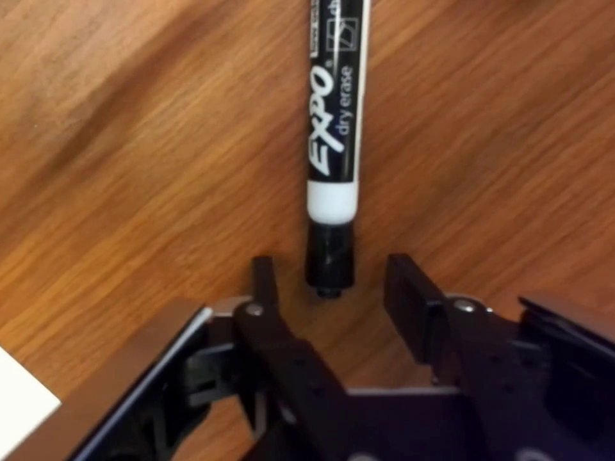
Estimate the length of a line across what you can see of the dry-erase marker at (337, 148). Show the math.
Real span ~ 1.8 cm
Edges: (307, 147), (360, 150)
Span in the image = sqrt((360 - 307)**2 + (150 - 147)**2) = 53 px
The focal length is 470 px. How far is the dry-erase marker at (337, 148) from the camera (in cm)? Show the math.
Distance from the camera = focal length * real span / span in the image = 470 * 1.8 / 53 = 16.0 cm
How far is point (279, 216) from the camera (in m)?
0.175
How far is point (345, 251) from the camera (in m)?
0.166
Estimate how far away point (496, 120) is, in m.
0.165
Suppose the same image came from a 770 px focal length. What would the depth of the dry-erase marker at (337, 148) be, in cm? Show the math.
Distance from the camera = focal length * real span / span in the image = 770 * 1.8 / 53 = 26.2 cm
